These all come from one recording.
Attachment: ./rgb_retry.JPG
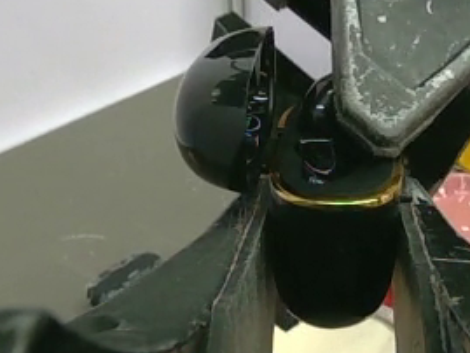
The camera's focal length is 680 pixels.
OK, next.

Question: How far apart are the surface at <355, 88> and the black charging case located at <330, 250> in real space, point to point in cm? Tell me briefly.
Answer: 2.9cm or so.

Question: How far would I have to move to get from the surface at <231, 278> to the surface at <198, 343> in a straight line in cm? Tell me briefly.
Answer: Just about 2.5cm.

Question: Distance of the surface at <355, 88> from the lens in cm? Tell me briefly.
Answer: Roughly 11.9cm from the viewpoint.

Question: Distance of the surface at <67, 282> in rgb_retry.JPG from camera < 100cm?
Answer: Yes.

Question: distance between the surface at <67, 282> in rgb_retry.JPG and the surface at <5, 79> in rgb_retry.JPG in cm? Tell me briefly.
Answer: ~31.6cm

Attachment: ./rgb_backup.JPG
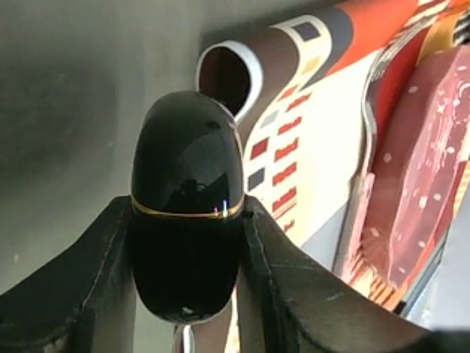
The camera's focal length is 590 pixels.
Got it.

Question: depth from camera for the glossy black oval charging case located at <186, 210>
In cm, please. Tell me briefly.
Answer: Looks like 12.0cm.

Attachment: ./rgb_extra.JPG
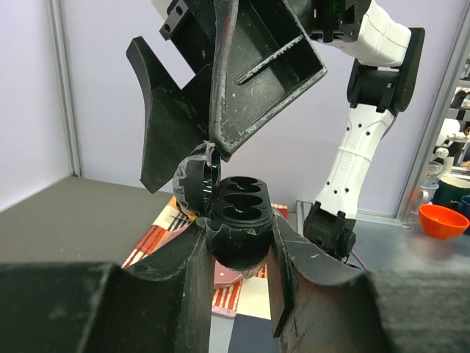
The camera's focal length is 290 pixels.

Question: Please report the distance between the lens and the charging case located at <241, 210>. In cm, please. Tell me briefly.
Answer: 11.4cm or so.

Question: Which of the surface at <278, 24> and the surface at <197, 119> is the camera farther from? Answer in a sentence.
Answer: It would be the surface at <197, 119>.

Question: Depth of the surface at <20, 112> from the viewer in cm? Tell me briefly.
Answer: Around 73.1cm.

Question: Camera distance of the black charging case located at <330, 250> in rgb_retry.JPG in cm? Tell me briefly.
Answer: Depth: 10.9cm.

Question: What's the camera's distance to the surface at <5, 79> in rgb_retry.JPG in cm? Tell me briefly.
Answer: About 80.4cm.

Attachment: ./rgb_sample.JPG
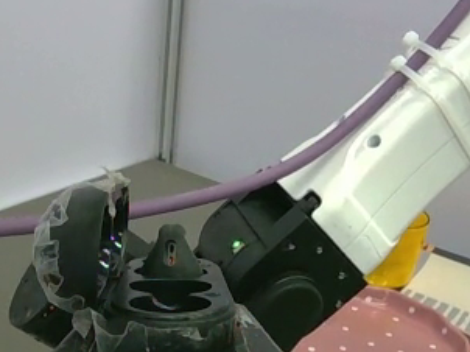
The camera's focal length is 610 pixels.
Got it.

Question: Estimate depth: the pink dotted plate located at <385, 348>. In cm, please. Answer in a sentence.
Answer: That's 61.6cm.

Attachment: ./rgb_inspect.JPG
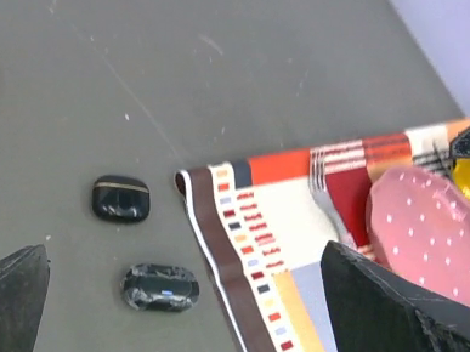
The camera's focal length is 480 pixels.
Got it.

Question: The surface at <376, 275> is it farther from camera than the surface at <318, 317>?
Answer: No.

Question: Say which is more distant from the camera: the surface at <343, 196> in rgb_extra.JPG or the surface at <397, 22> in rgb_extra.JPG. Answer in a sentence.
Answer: It would be the surface at <397, 22> in rgb_extra.JPG.

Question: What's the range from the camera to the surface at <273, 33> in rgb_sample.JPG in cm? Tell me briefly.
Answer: Somewhere near 96.7cm.

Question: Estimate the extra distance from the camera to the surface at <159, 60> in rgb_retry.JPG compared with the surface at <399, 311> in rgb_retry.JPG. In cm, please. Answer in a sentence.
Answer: The gap is 86.5cm.

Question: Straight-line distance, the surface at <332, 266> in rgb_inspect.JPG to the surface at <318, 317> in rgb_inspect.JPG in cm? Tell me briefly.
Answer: Looks like 35.9cm.

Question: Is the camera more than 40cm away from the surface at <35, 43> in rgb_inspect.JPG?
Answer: Yes.

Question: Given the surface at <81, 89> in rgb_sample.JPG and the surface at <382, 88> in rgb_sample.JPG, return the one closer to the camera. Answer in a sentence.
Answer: Pretty sure it's the surface at <382, 88> in rgb_sample.JPG.

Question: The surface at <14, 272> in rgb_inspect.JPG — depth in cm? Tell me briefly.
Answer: 11.5cm.

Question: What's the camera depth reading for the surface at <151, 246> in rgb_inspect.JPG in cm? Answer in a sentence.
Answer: That's 43.0cm.

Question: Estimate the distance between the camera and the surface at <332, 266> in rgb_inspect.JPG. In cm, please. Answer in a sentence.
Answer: It's 14.3cm away.

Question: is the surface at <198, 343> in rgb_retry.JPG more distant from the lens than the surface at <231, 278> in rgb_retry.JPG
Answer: No.

